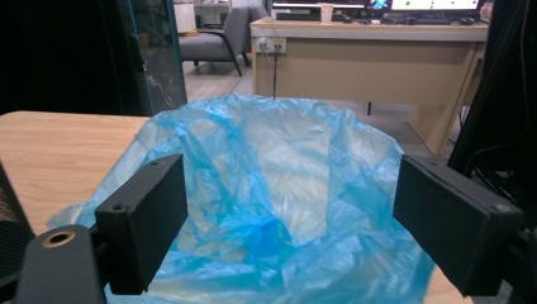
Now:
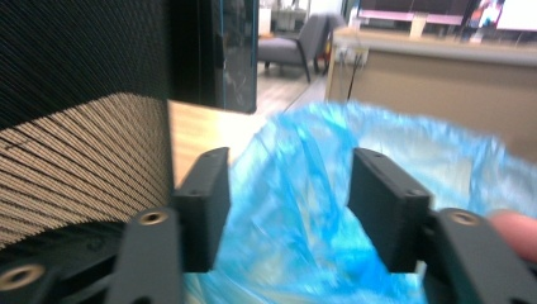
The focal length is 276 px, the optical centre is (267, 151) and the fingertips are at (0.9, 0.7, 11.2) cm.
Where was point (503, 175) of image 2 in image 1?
[356, 135]
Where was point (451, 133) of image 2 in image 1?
[318, 108]
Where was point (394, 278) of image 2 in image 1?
[279, 241]
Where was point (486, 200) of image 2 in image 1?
[342, 160]
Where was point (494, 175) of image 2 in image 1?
[349, 137]
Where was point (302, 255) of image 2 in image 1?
[198, 241]
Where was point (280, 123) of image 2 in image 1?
[160, 122]
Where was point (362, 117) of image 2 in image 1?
[241, 105]
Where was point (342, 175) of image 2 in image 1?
[230, 161]
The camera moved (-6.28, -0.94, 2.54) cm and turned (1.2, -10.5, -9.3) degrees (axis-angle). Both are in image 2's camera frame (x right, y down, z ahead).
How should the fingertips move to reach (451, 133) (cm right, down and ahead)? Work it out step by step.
Same point in image 1: (318, 108)
Lens distortion: small
With the camera's turn undone = (318, 108) rotated by (-1.2, 10.5, 9.3) degrees = (379, 125)
Parallax in x = 379 - 451 = -72 px
Pixels from centre = 379 - 267 = 112 px
Depth = (focal length * move right - pixels from centre * move ahead) / parallax = (276 * (-6.28) - 112 * 2.54) / (-72) = (-1733.28 - 284.48) / (-72) = -2017.76 / (-72) = 28.0 cm
Right of the camera = (x - centre x) * depth / focal length = (451 - 267) * 28.0 / 276 = 18.7 cm
Down from the camera = (y - centre y) * depth / focal length = (133 - 151) * 28.0 / 276 = -1.8 cm
From the fingertips = (right, down, depth) - fingertips = (18.7, -1.8, 28.0) - (0.9, 0.7, 11.2) = (17.8, -2.5, 16.8) cm
Between the fingers? no
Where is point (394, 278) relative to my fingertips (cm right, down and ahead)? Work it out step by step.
Same point in image 1: (279, 241)
Lens distortion: small
With the camera's turn undone = (279, 241) rotated by (-1.2, 10.5, 9.3) degrees = (315, 254)
Parallax in x = 315 - 394 = -79 px
Pixels from centre = 315 - 267 = 48 px
Depth = (focal length * move right - pixels from centre * move ahead) / parallax = (276 * (-6.28) - 48 * 2.54) / (-79) = (-1733.28 - 121.92) / (-79) = -1855.2 / (-79) = 23.5 cm
Right of the camera = (x - centre x) * depth / focal length = (394 - 267) * 23.5 / 276 = 10.8 cm
Down from the camera = (y - centre y) * depth / focal length = (278 - 151) * 23.5 / 276 = 10.8 cm
From the fingertips = (right, down, depth) - fingertips = (10.8, 10.8, 23.5) - (0.9, 0.7, 11.2) = (9.9, 10.1, 12.3) cm
Between the fingers? no
